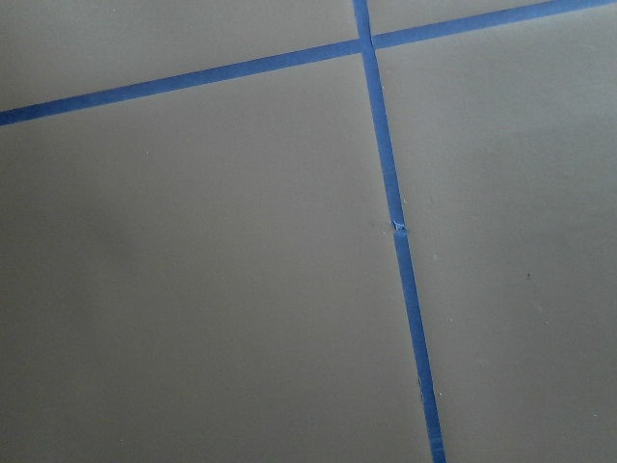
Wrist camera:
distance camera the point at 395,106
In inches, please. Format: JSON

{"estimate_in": 12.7}

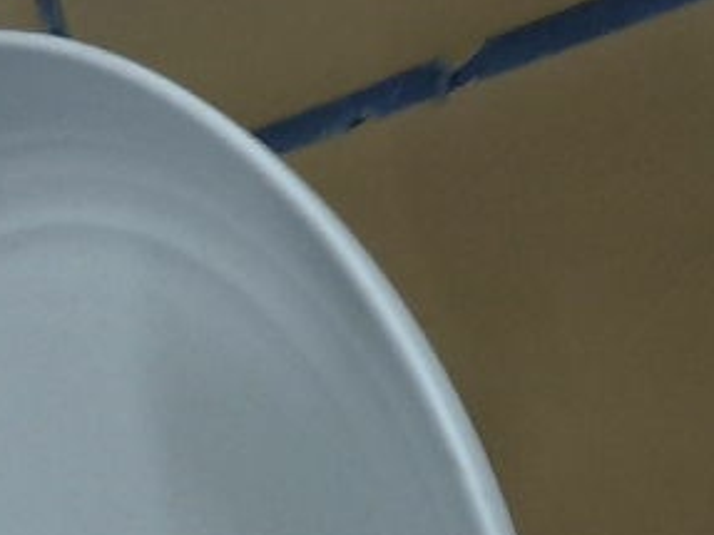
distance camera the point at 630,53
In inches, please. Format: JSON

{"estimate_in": 10.7}

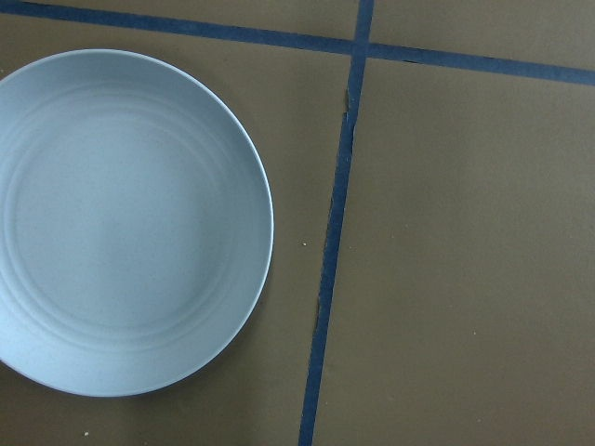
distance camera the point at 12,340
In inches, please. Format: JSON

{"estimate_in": 11.6}

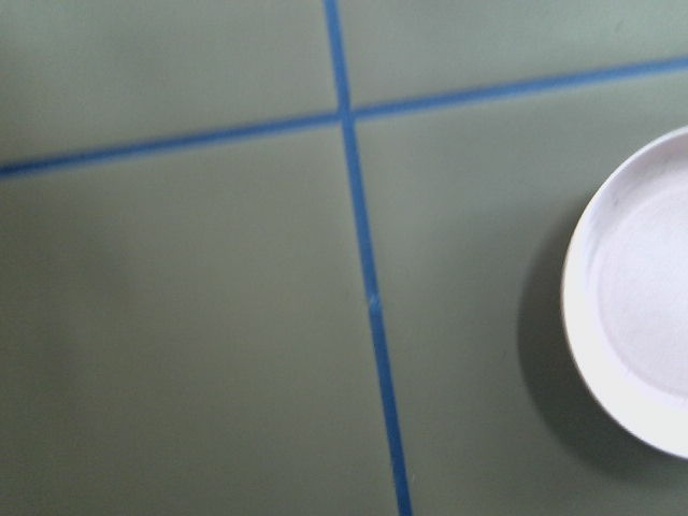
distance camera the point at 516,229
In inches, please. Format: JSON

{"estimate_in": 14.2}

